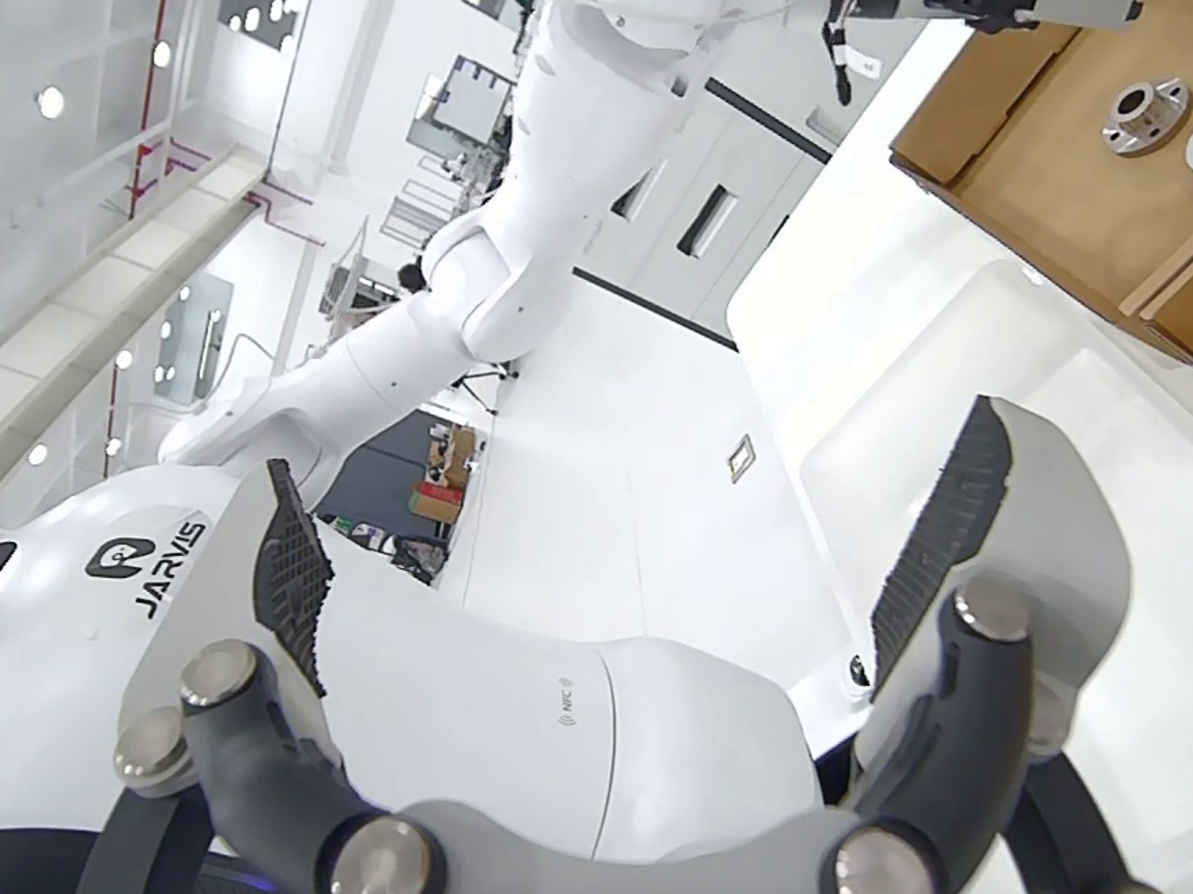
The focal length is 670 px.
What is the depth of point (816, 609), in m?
1.749
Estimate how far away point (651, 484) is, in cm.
302.2
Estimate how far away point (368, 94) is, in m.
5.788
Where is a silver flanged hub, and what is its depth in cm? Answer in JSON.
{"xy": [1146, 114], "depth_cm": 41.4}
